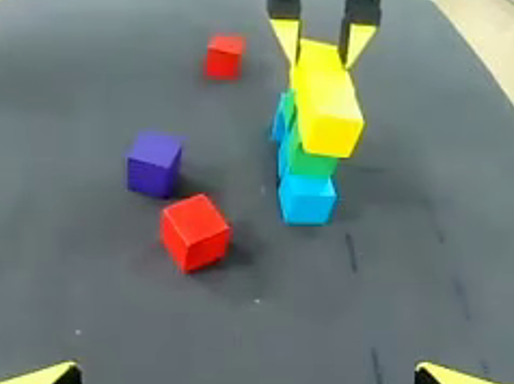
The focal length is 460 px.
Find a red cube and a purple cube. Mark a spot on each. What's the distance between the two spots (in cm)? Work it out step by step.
Red cube: at (195, 231), depth ≈ 26.1 cm
Purple cube: at (152, 162), depth ≈ 28.8 cm
Difference across the image ≈ 5.4 cm
Depth difference = 28.8 - 26.1 = 2.7 cm
Distance = √(difference across the image² + depth difference²) = √(5.4² + 2.7²) = 6.0 cm
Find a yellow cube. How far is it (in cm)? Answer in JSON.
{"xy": [325, 96], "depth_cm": 27.4}
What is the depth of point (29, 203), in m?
0.28
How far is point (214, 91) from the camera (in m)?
0.41
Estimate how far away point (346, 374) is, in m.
0.25
